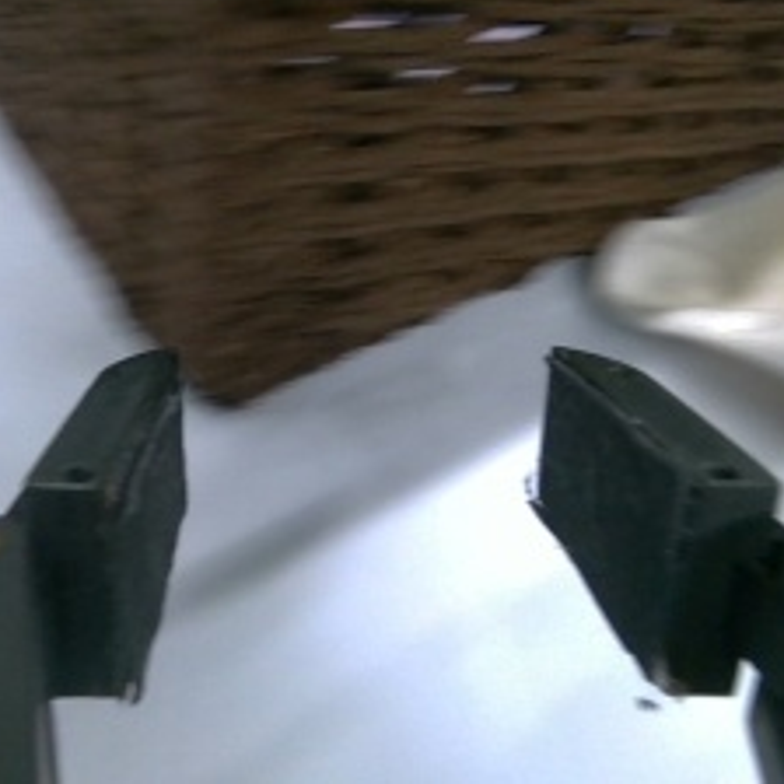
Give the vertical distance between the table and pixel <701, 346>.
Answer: 0.000 m.
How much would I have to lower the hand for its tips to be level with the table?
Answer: 0.039 m.
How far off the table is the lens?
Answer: 0.132 m.
